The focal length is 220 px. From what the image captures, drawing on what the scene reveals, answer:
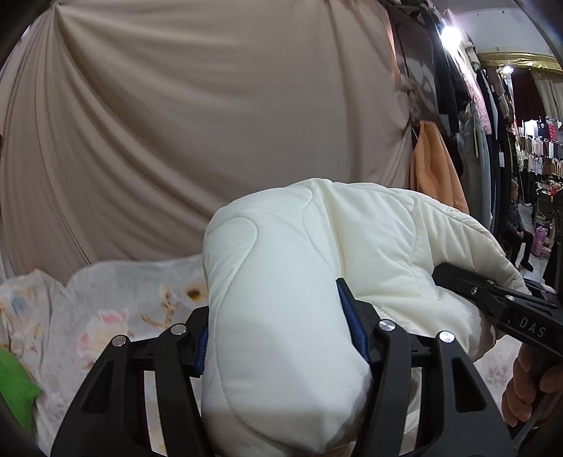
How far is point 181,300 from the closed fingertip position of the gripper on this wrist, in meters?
0.469

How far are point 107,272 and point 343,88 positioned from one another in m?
1.007

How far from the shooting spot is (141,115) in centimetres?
42.8

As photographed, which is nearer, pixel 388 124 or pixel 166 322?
pixel 166 322

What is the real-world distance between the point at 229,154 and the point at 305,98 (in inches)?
11.80

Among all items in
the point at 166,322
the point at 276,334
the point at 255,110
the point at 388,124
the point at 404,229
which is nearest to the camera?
the point at 276,334

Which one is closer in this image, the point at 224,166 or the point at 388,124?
the point at 224,166

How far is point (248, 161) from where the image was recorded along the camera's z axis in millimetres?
612

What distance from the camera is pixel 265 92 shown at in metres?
0.543

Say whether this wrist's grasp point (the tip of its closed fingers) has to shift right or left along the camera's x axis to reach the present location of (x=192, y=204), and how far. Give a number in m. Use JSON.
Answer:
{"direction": "left", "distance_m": 0.255}

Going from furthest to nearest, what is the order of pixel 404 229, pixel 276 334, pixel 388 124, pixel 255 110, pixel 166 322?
pixel 388 124 > pixel 255 110 > pixel 166 322 > pixel 404 229 > pixel 276 334

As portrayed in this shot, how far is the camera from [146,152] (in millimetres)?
480

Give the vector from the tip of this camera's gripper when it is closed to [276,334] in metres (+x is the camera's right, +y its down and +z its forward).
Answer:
(-0.001, 0.005, -0.055)

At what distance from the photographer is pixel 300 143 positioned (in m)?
0.652

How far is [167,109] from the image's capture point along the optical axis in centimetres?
45.0

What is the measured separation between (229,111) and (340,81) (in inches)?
15.73

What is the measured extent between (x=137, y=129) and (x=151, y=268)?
0.418 meters

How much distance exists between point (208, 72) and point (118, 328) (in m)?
0.714

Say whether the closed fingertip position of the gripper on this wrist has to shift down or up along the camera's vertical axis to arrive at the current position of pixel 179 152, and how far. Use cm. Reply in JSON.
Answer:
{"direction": "up", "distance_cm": 24.0}

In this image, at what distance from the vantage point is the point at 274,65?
514mm

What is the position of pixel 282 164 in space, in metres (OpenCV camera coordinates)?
(0.006, -0.200, 0.658)

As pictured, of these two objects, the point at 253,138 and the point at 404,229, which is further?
the point at 253,138

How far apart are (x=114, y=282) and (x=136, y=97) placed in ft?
1.768

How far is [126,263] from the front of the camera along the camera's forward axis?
571 millimetres

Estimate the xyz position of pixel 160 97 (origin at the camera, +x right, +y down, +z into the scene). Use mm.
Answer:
(-313, -343, 427)

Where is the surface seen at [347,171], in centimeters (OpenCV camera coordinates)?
(24.6, -21.3, 75.8)

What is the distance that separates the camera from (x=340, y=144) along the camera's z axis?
0.701 meters
